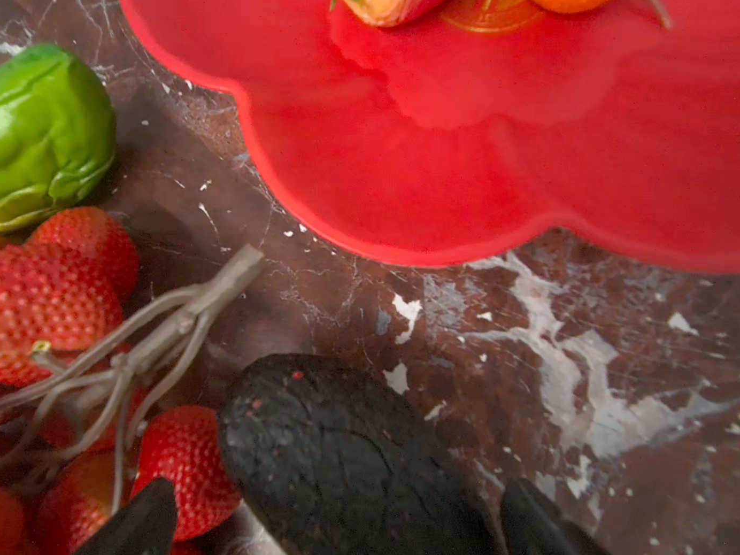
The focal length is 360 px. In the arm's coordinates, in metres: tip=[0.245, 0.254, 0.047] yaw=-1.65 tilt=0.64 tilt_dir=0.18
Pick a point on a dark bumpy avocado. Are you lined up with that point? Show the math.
Dark bumpy avocado: pixel (339, 464)
Going straight down, the gripper lands at: (330, 494)
Offset right in the image ≈ 0.004 m
Offset up in the image ≈ 0.010 m
Image right, in the arm's axes = (cos(yaw), sin(yaw)) = (cos(-1.65), sin(-1.65)) = (-0.079, -0.997)
Image up, in the arm's axes = (-sin(yaw), cos(yaw)) = (0.997, -0.079)
Move = offset right × image right + offset up × image up = 0.004 × (-0.079, -0.997) + 0.010 × (0.997, -0.079) = (0.010, -0.005) m
New position = tip + move = (0.245, 0.254) + (0.010, -0.005) = (0.255, 0.249) m
Length of the move = √(0.010² + (-0.005)²) = 0.011 m
Lined up (within 0.02 m)? 0.011 < 0.02, so yes
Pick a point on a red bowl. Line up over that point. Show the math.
Red bowl: pixel (449, 135)
Going straight down, the gripper lands at: (330, 494)
Offset right in the image ≈ 0.041 m
Offset up in the image ≈ 0.109 m
Image right, in the arm's axes = (cos(yaw), sin(yaw)) = (cos(-1.65), sin(-1.65)) = (-0.079, -0.997)
Image up, in the arm's axes = (-sin(yaw), cos(yaw)) = (0.997, -0.079)
Move = offset right × image right + offset up × image up = 0.041 × (-0.079, -0.997) + 0.109 × (0.997, -0.079) = (0.105, -0.049) m
New position = tip + move = (0.245, 0.254) + (0.105, -0.049) = (0.350, 0.205) m
Length of the move = √(0.105² + (-0.049)²) = 0.116 m
Lined up already (within 0.02 m)? 0.116 ≥ 0.02, so no
